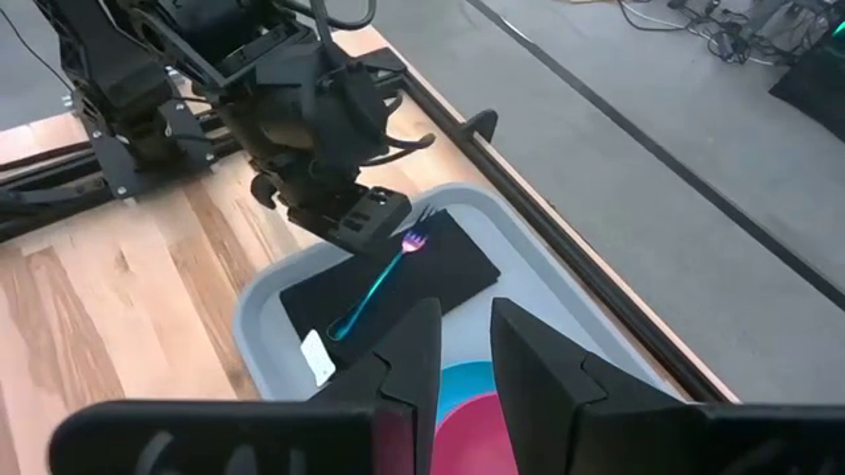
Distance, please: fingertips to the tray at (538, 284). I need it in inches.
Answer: 17.4 inches in a straight line.
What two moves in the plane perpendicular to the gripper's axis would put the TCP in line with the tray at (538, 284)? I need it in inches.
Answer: Go 5.1 inches right and 7.1 inches down.
